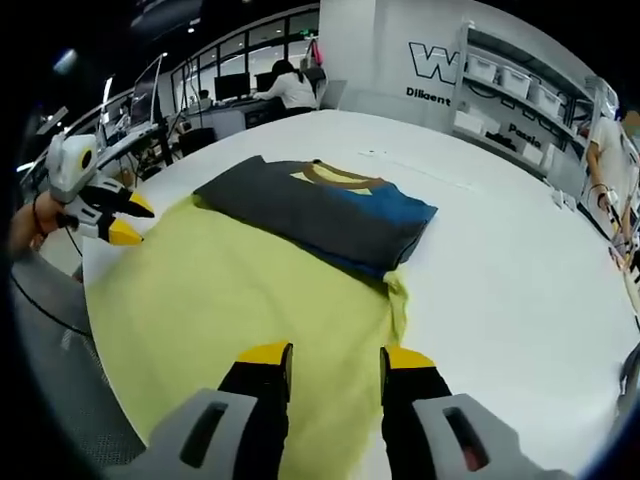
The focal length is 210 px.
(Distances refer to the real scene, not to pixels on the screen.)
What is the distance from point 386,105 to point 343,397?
118.8 centimetres

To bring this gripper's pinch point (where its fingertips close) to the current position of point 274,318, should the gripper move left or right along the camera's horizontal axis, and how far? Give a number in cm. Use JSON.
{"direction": "left", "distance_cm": 5.6}

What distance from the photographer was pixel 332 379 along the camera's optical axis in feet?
0.41

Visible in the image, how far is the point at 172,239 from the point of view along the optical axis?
21.5 centimetres

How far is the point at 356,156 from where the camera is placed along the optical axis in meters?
0.41

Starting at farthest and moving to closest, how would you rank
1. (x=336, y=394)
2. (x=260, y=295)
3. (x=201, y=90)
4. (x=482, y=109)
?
(x=201, y=90)
(x=482, y=109)
(x=260, y=295)
(x=336, y=394)

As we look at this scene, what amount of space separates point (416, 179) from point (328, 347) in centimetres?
32.8

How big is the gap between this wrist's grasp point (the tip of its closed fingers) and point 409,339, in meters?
0.06

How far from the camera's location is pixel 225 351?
13.3cm

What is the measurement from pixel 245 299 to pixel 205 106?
392.3 cm

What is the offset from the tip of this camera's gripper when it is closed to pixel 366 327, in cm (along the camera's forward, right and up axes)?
(2.7, 1.6, -0.5)

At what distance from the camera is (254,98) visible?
1720 mm

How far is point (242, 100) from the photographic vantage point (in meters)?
1.78

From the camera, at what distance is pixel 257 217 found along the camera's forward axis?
0.24m

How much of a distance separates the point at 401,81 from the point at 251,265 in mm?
2720

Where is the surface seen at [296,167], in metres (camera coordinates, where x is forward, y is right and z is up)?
(0.348, -0.061, 0.145)

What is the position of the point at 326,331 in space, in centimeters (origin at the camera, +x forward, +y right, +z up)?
(15.2, -0.4, -6.2)

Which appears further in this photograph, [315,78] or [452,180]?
[315,78]

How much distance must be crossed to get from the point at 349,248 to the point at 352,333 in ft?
0.28

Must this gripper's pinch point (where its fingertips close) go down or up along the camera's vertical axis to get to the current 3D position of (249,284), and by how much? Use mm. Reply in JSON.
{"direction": "up", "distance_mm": 24}

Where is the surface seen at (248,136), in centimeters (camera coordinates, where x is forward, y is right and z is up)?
(54.5, -25.4, 34.8)

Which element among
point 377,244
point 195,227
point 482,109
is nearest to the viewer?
point 377,244

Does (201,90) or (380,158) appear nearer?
(380,158)

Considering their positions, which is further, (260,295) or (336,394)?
(260,295)

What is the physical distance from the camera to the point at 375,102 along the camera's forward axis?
905 mm

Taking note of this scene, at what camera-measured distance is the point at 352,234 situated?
22.3 cm

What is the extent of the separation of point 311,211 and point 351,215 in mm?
48
